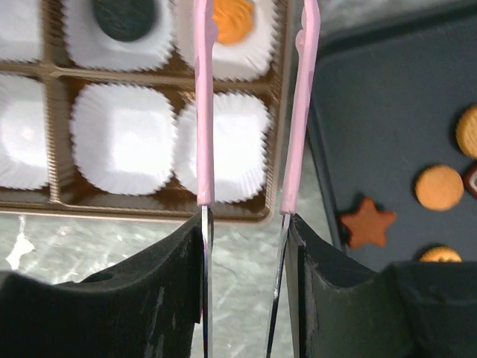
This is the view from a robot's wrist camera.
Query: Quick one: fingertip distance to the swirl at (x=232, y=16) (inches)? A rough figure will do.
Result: 7
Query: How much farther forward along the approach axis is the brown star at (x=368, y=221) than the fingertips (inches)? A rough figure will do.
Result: 3
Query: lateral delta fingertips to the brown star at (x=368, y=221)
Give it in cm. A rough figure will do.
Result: 10 right
